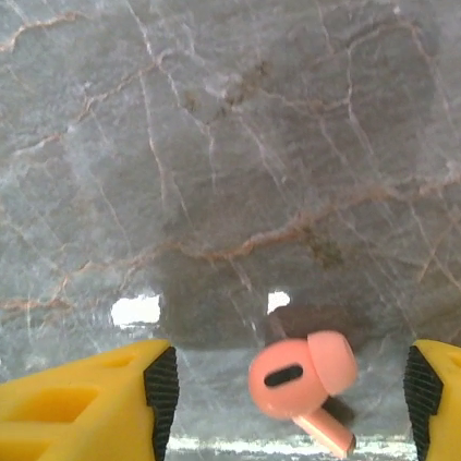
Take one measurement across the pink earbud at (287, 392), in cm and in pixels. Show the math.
True size ≈ 1.9 cm
Endpoints: (250, 391), (336, 394)
Size in the image = √((336 − 250)² + (394 − 391)²) = 86 px
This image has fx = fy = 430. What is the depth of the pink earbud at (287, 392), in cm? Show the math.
Depth = focal length × true size / size in the image = 430 × 1.9 / 86 = 9.5 cm
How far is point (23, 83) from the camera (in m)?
0.087
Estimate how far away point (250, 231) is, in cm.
9.0
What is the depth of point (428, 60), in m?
0.076
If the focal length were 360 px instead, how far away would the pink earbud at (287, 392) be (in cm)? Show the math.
Depth = focal length × true size / size in the image = 360 × 1.9 / 86 = 8.0 cm
